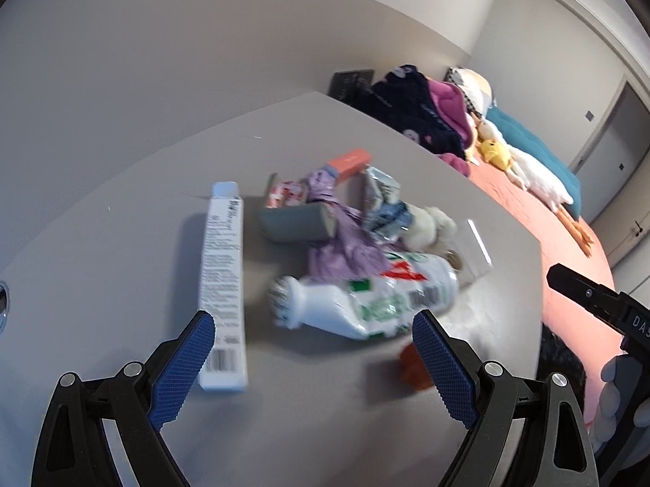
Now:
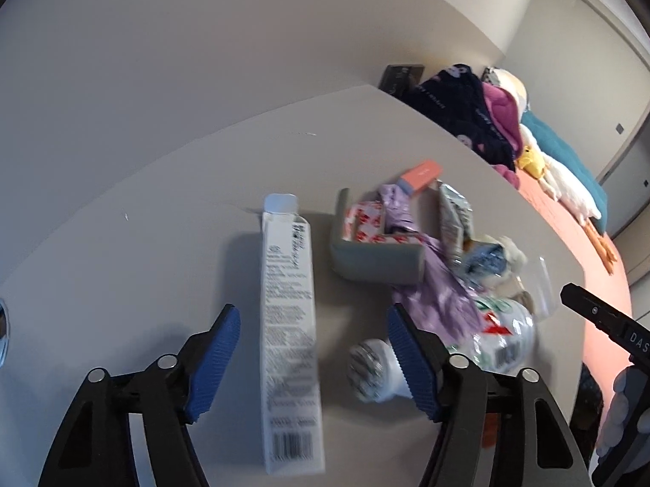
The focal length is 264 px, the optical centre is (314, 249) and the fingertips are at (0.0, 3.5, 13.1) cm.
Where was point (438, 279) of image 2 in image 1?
[347, 234]
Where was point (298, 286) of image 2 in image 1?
[230, 241]
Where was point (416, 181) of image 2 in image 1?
[342, 165]
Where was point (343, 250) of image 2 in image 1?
[266, 215]
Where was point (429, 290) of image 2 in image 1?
[340, 243]
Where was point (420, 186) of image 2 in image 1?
[346, 170]
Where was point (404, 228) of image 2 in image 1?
[323, 200]
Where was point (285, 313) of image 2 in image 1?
[219, 259]
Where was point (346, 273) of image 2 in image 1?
[273, 236]
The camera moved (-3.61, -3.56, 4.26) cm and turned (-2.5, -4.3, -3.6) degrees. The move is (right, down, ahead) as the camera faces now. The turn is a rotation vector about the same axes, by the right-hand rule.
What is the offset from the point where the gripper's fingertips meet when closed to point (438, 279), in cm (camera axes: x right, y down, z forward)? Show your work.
Match in image 1: (347, 234)
Lens distortion: too large to triangulate
Depth by eye ≈ 14.6 cm
Right of the camera ≈ 7.4 cm
Down from the camera ≈ 1.8 cm
From the fingertips = (right, down, depth) - fingertips = (7.4, 1.8, 14.6) - (0.0, 3.5, 13.1) = (7.4, -1.7, 1.5) cm
Between the fingers? no
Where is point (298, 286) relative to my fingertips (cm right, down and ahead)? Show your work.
Match in image 1: (230, 241)
Lens distortion: small
Corrected for the turn = (230, 241) rotated by (2.5, 4.3, 3.6) degrees = (252, 225)
Shift in y = 225 - 286 = -61 px
Pixels from centre = 225 - 249 = -24 px
Depth = (focal length * move down - pixels from centre * move ahead) / shift = (264 * (-3.56) - (-24) * 4.26) / (-61) = (-939.84 - (-102.24)) / (-61) = -837.6 / (-61) = 13.7 cm
Right of the camera = (x - centre x) * depth / focal length = (298 - 314) * 13.7 / 264 = -0.8 cm
Down from the camera = (y - centre y) * depth / focal length = (286 - 249) * 13.7 / 264 = 1.9 cm
From the fingertips = (right, down, depth) - fingertips = (-0.8, 1.9, 13.7) - (0.0, 3.5, 13.1) = (-0.8, -1.6, 0.6) cm
Between the fingers? maybe
